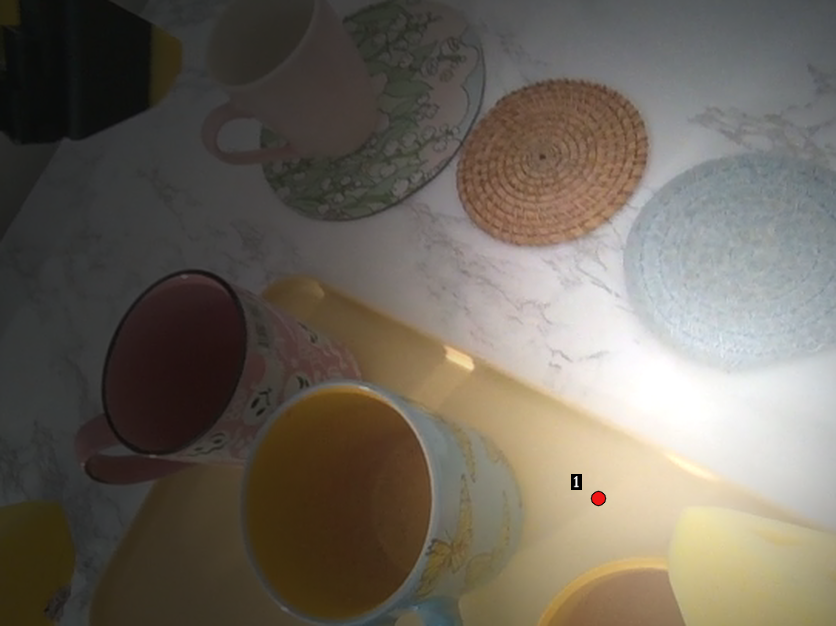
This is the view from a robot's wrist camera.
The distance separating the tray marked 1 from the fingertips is 0.22 m.
